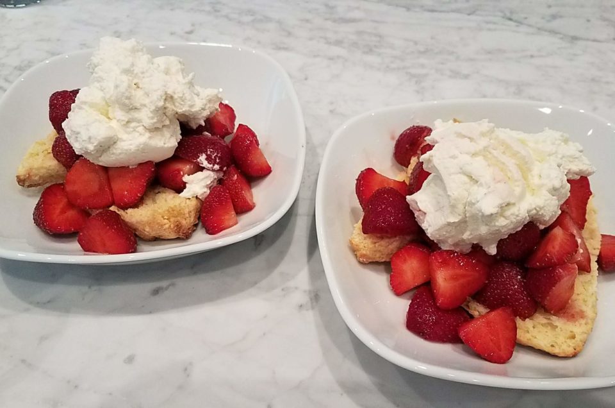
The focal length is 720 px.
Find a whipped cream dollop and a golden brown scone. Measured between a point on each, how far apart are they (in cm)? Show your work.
Whipped cream dollop: at (493, 183), depth: about 34.5 cm
Golden brown scone: at (569, 319), depth: about 36.1 cm
Offset across the image: about 8.0 cm
Depth offset = 36.1 - 34.5 = 1.6 cm
Distance = sqrt(offset across the image^2 + depth offset^2) = sqrt(8.0^2 + 1.6^2) = 8.2 cm
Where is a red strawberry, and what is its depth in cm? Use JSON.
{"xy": [433, 318], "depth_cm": 35.5}
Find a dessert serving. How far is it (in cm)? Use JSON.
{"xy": [139, 154], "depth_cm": 38.9}
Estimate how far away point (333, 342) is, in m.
0.384
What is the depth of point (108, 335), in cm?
38.4
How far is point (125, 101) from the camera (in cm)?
37.9
